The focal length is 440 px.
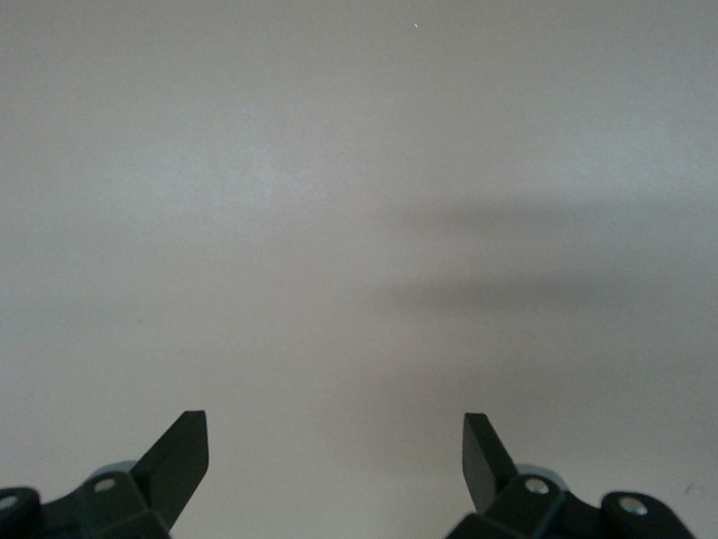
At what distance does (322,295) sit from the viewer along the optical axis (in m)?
0.53

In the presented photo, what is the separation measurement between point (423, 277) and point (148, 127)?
0.37 m

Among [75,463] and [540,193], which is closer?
[540,193]

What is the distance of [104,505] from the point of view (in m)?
0.09

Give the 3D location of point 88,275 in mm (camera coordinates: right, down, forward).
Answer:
(-344, 0, 543)

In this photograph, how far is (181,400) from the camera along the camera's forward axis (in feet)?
1.94

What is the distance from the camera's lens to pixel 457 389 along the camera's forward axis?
1.799 feet

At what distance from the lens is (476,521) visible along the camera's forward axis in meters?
0.08

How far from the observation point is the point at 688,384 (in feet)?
1.74

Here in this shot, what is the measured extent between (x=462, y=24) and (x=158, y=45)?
1.115 feet

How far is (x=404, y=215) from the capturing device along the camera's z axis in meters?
0.51

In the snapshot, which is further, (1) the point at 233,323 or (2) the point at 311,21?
(1) the point at 233,323

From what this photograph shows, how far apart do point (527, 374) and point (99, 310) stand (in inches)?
21.52

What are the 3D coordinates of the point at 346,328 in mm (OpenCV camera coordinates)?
(-20, 66, 540)

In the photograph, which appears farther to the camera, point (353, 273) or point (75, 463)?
point (75, 463)

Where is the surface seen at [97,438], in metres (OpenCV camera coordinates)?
(-0.359, 0.221, 0.586)

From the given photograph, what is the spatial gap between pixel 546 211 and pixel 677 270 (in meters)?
0.17

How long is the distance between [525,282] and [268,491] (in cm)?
43.4

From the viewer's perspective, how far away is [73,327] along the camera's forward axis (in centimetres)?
55.7

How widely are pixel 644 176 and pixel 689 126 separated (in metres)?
0.07

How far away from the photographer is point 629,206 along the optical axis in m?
0.49
